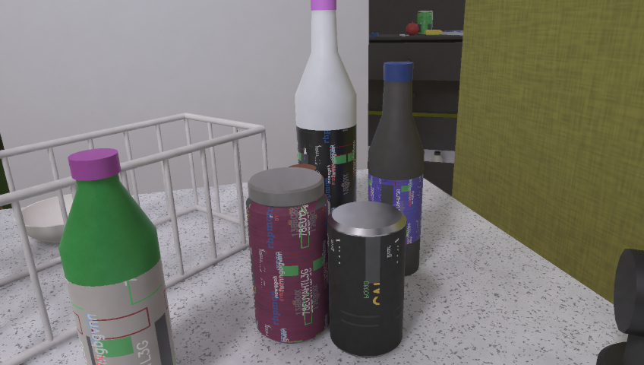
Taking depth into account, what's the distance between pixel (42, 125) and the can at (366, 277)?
838 mm
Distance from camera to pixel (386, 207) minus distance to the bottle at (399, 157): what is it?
-80 mm
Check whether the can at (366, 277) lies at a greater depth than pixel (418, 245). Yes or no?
No
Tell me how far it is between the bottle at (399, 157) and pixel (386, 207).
96 mm
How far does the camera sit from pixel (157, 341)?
343 mm
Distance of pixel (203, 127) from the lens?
1030 mm
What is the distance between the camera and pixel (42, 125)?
945 mm
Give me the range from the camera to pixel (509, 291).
502 mm
